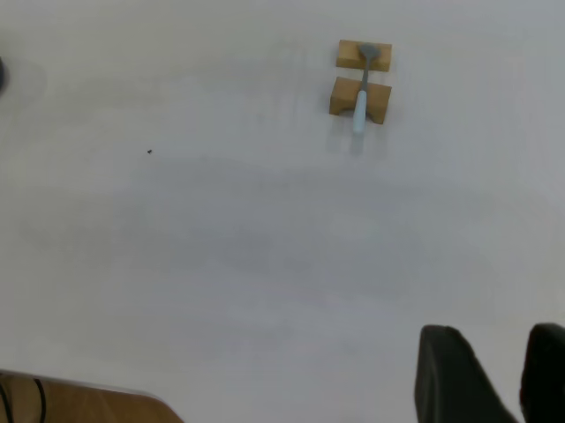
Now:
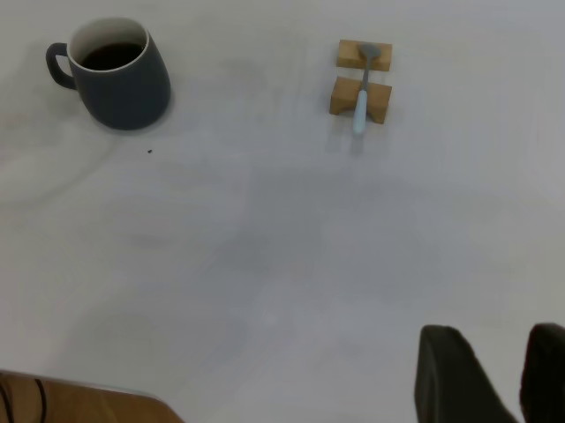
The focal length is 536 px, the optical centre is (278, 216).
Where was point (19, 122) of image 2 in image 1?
[19, 122]
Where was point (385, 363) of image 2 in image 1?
[385, 363]
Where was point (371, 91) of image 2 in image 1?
[370, 91]
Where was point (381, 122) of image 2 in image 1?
[381, 122]
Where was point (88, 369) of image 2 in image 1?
[88, 369]
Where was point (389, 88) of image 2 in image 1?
[389, 88]
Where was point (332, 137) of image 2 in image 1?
[331, 137]
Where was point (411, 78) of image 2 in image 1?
[411, 79]
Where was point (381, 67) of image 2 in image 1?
[381, 67]
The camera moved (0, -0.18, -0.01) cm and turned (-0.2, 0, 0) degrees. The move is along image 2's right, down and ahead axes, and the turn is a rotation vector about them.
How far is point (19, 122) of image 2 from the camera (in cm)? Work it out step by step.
Match in image 1: (19, 122)
Lens distortion: small
Corrected for the turn = (19, 122) rotated by (0.2, 0, 0) degrees = (19, 120)
Shift in y = 120 - 122 = -2 px, too small to triangulate
Estimated depth ≈ 58.3 cm
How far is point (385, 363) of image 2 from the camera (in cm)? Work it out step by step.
Match in image 1: (385, 363)
Lens distortion: small
Corrected for the turn = (385, 363) rotated by (0.2, 0, 0) degrees = (385, 361)
Shift in y = 361 - 363 = -2 px, too small to triangulate
Estimated depth ≈ 45.6 cm
